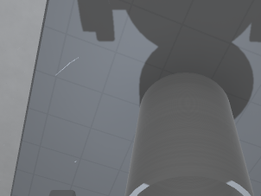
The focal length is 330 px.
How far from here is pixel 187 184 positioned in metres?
0.229

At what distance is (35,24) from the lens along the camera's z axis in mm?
946

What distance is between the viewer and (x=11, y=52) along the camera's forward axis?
100.0 centimetres

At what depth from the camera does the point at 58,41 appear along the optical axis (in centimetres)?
23.4

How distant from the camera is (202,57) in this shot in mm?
226
